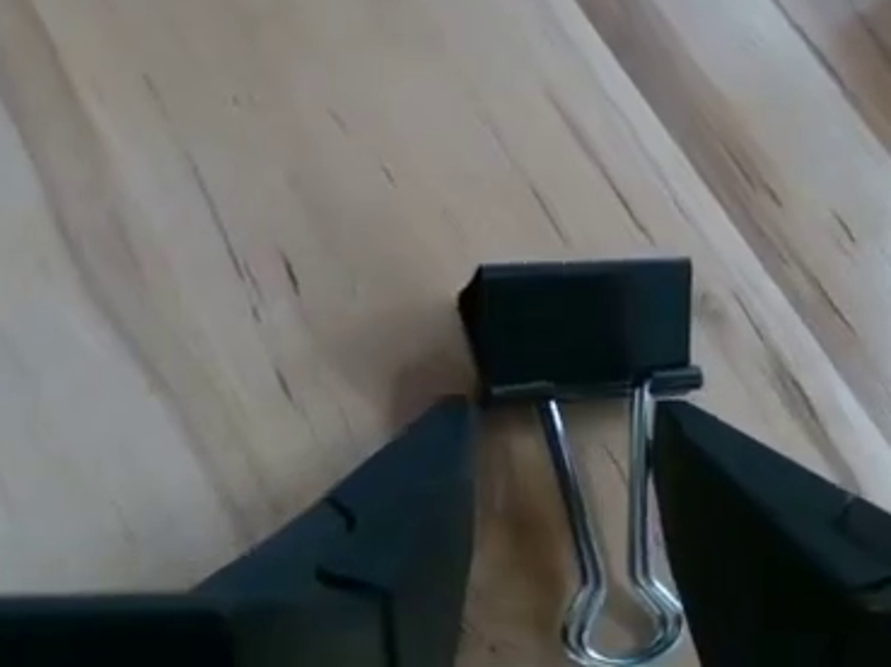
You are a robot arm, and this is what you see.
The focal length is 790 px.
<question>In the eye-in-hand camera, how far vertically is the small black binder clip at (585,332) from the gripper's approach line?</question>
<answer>Up by 14 mm.</answer>
